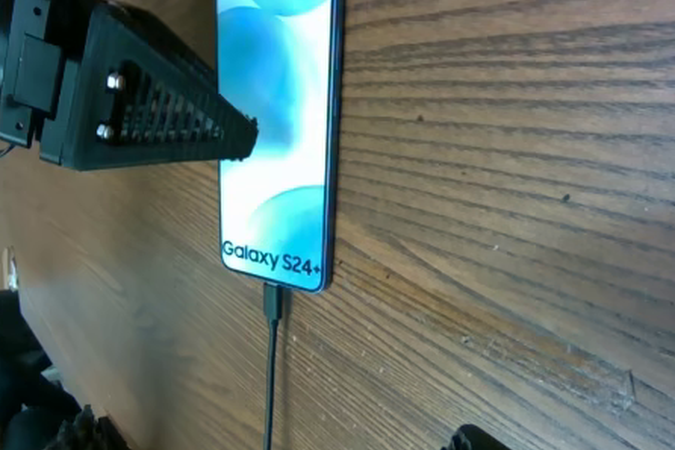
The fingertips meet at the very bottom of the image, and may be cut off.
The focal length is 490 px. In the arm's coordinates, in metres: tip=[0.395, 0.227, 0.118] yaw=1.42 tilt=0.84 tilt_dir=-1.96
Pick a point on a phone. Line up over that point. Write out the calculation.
Phone: at (279, 32)
Where the gripper would land: (547, 305)
Offset right in the image: about -0.135 m
Offset up in the image: about 0.110 m
Image right, in the arm's axes = (cos(yaw), sin(yaw)) = (cos(1.42), sin(1.42)) = (0.150, 0.989)
Image up, in the arm's axes = (-sin(yaw), cos(yaw)) = (-0.989, 0.150)
Move = offset right * image right + offset up * image up = -0.135 * (0.150, 0.989) + 0.110 * (-0.989, 0.150) = (-0.129, -0.117) m
Target = tip + move = (0.395, 0.227) + (-0.129, -0.117) = (0.266, 0.110) m
Length of the move = sqrt((-0.129)^2 + (-0.117)^2) = 0.174 m
Lined up to begin with (within 0.02 m)? 0.174 >= 0.02, so no
